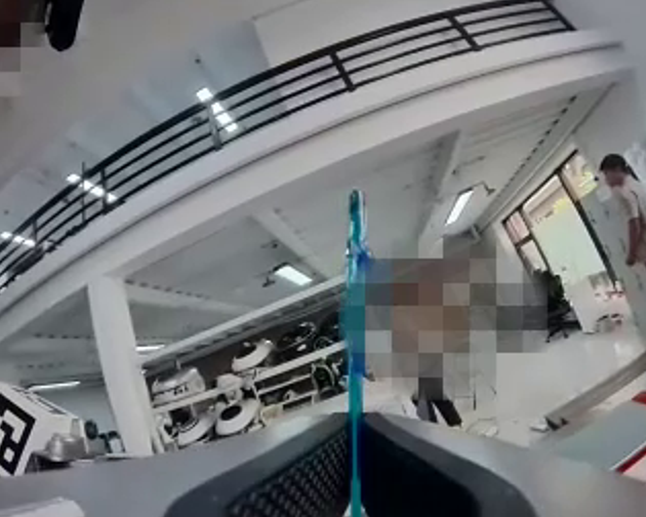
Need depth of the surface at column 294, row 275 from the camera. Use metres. 4.320 m
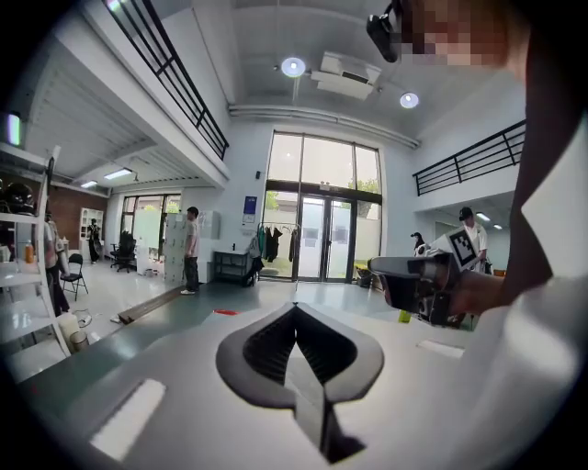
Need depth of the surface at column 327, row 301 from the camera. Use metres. 2.577 m
